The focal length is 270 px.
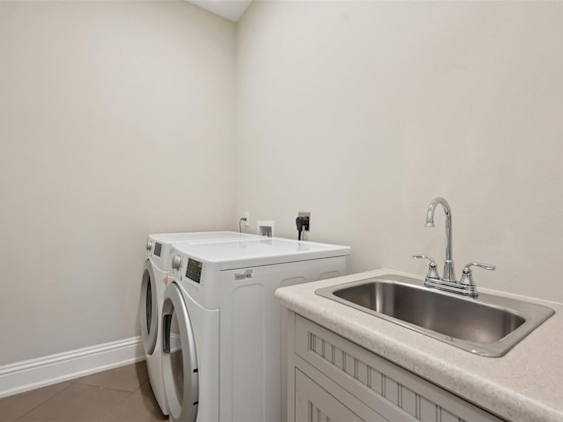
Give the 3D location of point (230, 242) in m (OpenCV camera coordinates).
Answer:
(-0.30, 0.19, 1.60)

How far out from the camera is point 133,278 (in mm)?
2119

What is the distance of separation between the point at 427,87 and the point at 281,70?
1211mm

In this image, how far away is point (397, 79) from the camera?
119cm

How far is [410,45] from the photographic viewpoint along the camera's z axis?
114 cm

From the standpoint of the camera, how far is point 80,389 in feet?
5.69

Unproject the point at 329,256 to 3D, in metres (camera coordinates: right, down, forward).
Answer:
(0.22, 0.21, 1.26)

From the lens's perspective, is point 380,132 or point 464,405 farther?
point 380,132

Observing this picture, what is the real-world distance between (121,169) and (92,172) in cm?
19

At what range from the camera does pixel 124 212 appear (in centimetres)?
210

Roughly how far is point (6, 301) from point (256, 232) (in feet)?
5.52

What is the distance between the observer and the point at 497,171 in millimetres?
881

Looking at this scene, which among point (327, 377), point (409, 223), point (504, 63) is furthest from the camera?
point (409, 223)

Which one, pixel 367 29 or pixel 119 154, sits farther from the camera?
pixel 119 154

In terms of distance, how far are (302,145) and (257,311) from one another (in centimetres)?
111

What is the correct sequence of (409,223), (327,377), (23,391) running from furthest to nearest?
(23,391) > (409,223) > (327,377)

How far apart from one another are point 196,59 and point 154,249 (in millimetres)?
1777

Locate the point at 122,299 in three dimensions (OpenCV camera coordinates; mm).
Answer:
(-1231, 684, 2082)

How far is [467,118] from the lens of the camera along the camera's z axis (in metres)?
0.96

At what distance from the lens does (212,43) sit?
2526mm

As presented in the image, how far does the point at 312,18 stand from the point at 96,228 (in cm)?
208

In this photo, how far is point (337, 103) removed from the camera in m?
1.50

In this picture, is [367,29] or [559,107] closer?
[559,107]
